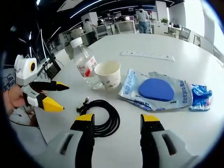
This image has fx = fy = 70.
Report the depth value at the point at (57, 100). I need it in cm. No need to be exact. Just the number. 25
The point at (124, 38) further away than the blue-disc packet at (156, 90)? yes
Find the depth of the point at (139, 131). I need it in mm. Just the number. 135
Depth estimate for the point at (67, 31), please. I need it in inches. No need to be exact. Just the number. 135
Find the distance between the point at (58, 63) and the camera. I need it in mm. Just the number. 1398
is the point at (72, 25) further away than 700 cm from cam no
